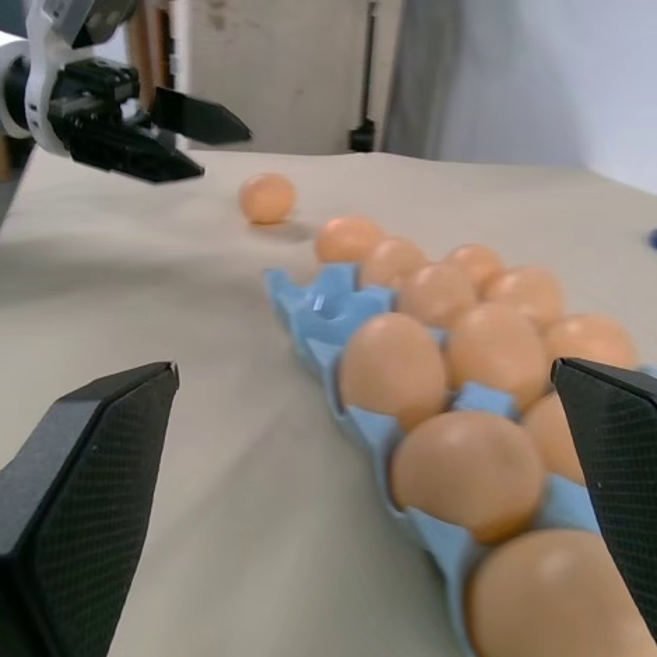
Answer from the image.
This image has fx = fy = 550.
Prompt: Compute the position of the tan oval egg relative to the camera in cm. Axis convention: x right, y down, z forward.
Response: (3.7, 3.9, 16.0)

